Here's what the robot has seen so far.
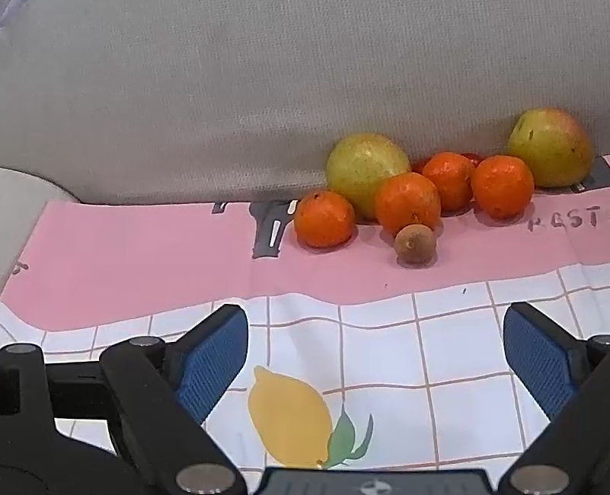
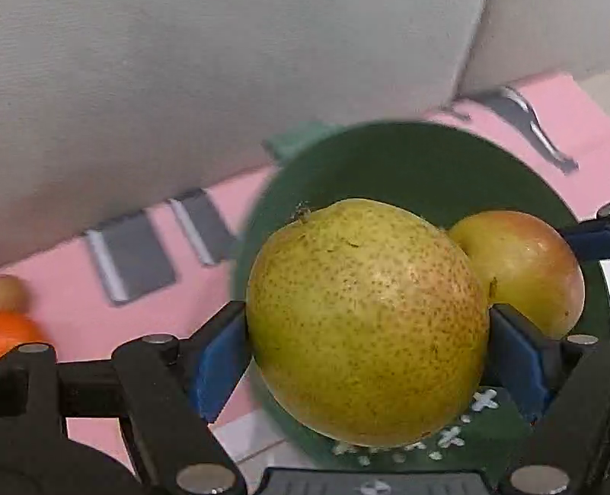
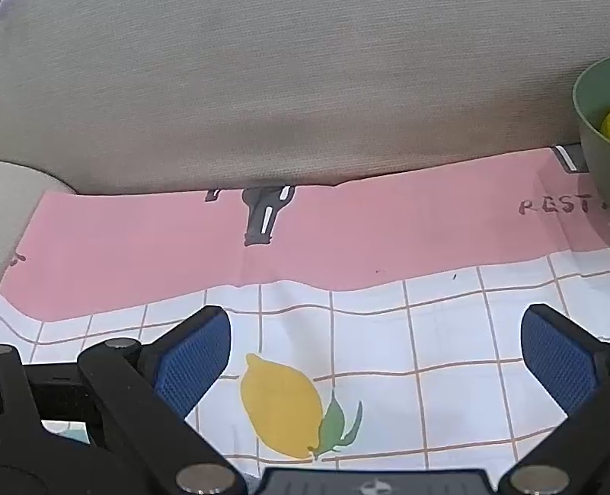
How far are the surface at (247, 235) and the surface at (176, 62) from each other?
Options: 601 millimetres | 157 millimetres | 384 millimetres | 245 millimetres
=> 157 millimetres
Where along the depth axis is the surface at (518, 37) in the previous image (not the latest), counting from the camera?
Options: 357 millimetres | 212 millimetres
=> 357 millimetres
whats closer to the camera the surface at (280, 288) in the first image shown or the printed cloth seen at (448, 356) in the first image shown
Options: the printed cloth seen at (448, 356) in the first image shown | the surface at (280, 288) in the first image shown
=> the printed cloth seen at (448, 356) in the first image shown
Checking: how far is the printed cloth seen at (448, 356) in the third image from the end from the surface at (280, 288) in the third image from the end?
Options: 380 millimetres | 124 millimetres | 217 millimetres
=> 124 millimetres
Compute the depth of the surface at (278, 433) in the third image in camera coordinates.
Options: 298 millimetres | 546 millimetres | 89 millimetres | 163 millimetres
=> 298 millimetres
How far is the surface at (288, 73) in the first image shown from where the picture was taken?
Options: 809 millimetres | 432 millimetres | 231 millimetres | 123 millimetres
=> 432 millimetres
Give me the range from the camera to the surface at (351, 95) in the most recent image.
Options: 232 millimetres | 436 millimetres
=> 436 millimetres
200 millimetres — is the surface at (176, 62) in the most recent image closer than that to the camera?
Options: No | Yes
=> No
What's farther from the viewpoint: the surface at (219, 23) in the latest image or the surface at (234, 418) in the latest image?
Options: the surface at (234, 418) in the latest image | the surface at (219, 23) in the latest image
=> the surface at (219, 23) in the latest image
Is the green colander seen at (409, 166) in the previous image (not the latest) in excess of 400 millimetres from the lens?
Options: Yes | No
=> No
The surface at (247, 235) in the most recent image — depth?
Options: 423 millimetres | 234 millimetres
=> 423 millimetres
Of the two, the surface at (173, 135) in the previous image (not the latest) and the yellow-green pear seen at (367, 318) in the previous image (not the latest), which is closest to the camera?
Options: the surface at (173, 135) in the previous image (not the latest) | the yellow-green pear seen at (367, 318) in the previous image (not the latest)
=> the yellow-green pear seen at (367, 318) in the previous image (not the latest)
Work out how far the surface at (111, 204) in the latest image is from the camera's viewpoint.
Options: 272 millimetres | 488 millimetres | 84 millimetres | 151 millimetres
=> 488 millimetres
